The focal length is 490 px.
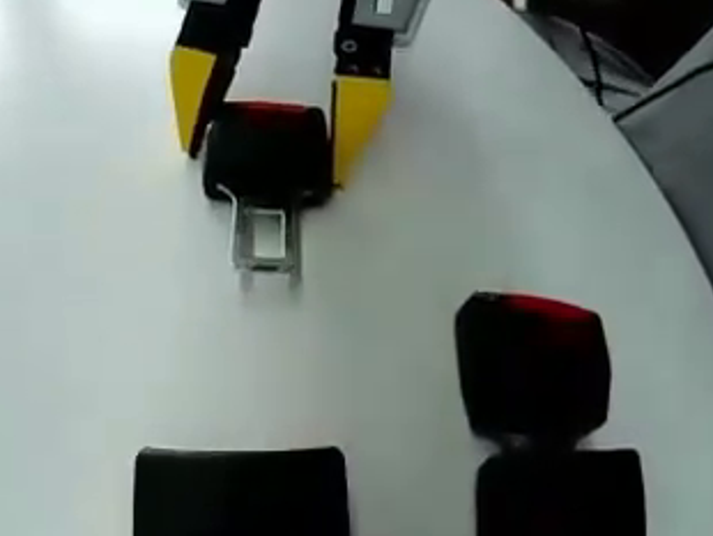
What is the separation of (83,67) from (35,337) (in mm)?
199

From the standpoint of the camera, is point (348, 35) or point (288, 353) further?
point (348, 35)

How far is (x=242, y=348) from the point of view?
0.154 m

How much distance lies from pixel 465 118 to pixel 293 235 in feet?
0.483

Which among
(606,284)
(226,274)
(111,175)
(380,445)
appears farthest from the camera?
(606,284)

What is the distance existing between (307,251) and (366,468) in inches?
3.29

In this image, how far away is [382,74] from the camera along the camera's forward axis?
0.620 ft

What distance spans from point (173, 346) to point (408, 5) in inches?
6.41

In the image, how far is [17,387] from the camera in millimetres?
128

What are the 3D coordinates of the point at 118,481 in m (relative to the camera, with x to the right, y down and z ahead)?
(-0.068, 0.061, 0.118)

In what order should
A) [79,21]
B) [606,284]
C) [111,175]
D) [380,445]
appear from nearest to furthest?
[380,445]
[111,175]
[606,284]
[79,21]

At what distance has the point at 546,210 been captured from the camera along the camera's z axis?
23.6cm

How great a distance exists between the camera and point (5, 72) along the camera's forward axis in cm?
24.9

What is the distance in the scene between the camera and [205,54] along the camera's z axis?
0.187 metres

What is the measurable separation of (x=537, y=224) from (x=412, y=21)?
0.107 m

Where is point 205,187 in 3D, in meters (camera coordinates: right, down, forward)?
(-0.058, -0.033, 0.186)

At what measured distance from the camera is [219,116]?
0.192m

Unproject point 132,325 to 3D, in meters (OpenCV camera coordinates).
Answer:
(-0.075, 0.018, 0.151)

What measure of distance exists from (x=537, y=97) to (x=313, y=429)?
28.9 cm

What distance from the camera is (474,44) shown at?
35.8 centimetres

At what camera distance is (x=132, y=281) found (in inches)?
6.36

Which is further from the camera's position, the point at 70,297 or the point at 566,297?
the point at 566,297

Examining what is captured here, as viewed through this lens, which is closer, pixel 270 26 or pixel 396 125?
pixel 396 125
